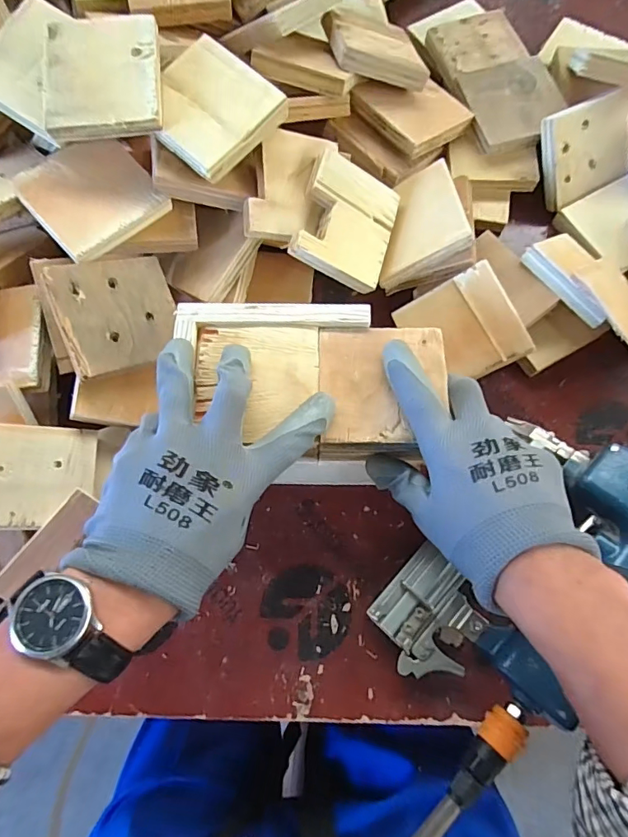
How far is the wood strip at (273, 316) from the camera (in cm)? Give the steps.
Endpoints: (175, 314), (371, 316)
Actual size ≈ 14.4 cm
Apparent size = √((371 - 175)² + (316 - 314)²) = 196 px
Focal length ≈ 480 px
Distance from the camera = focal length × actual size / apparent size = 480 × 14.4 / 196 = 35.3 cm
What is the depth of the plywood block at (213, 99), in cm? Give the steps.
Endpoints: (164, 69), (256, 146)
Actual size ≈ 9.5 cm
Apparent size = √((256 - 164)² + (146 - 69)²) = 120 px
Distance from the camera = focal length × actual size / apparent size = 480 × 9.5 / 120 = 38.0 cm
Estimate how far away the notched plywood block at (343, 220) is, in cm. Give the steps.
Endpoints: (361, 168), (326, 276)
Actual size ≈ 9.7 cm
Apparent size = √((361 - 326)² + (276 - 168)²) = 114 px
Distance from the camera = focal length × actual size / apparent size = 480 × 9.7 / 114 = 40.8 cm
